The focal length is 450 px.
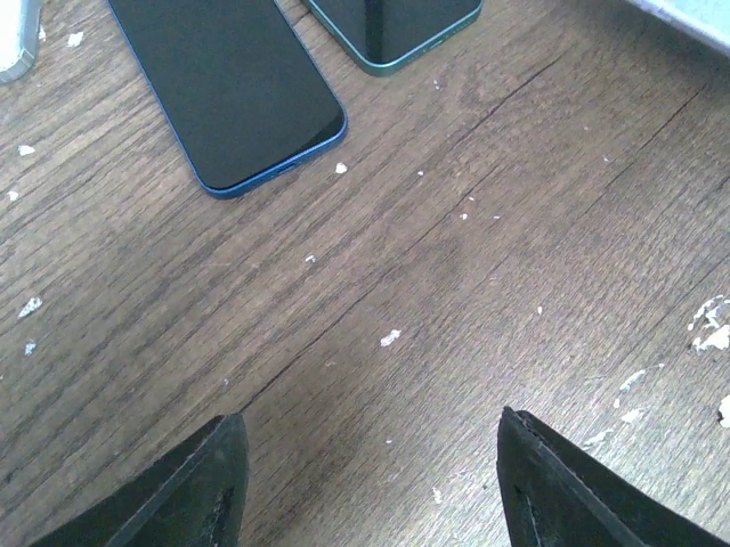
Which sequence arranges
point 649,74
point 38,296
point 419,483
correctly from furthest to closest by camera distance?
point 649,74 → point 38,296 → point 419,483

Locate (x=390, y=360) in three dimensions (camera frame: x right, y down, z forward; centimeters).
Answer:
(0.8, 3.3, 17.5)

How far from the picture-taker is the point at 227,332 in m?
0.178

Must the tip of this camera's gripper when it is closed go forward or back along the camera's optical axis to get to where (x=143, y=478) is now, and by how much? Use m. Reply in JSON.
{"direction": "back", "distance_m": 0.031}

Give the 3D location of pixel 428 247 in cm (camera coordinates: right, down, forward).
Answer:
(2.5, -1.2, 18.8)

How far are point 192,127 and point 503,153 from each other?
13.9cm

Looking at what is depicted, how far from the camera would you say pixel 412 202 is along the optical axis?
7.62 inches

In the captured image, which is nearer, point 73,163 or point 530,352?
point 530,352

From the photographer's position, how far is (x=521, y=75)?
21.1 cm

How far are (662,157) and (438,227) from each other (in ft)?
0.353

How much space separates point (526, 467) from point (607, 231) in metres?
0.144

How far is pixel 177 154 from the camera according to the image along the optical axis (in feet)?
0.659

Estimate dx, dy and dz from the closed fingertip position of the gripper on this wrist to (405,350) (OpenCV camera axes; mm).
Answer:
(13, -6, 81)

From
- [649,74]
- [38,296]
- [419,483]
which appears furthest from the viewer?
[649,74]

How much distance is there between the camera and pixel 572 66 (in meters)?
0.212

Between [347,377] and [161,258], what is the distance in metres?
0.093

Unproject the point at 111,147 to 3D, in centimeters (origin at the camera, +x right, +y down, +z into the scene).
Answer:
(-11.8, -5.9, 20.2)

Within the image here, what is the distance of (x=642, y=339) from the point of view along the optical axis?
0.579ft

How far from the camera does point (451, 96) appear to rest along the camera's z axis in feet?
0.683

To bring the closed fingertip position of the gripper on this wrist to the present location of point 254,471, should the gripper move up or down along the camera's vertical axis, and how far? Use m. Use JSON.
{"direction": "down", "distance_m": 0.037}

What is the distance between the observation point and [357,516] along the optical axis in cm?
16.0

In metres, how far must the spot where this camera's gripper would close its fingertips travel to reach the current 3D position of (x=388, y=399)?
0.077

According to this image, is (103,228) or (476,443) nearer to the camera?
(476,443)

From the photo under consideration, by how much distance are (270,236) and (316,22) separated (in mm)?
115

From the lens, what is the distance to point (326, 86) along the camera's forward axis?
0.202 metres

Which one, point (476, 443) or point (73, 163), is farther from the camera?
point (73, 163)

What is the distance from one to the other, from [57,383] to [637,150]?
0.264 metres
